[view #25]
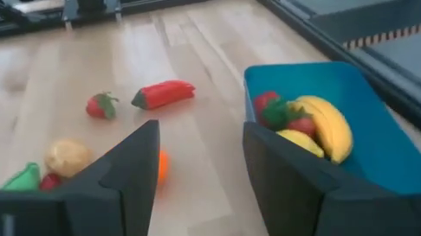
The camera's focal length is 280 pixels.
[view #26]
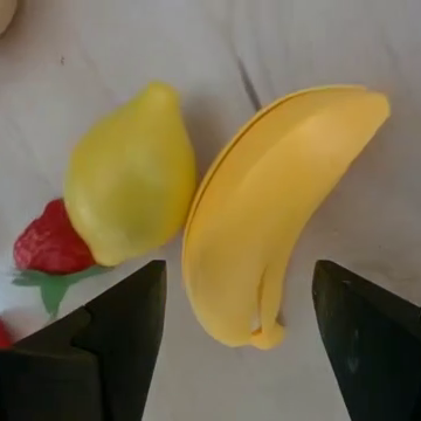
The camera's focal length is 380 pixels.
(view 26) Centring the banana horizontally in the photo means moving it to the left.
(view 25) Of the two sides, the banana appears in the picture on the right.
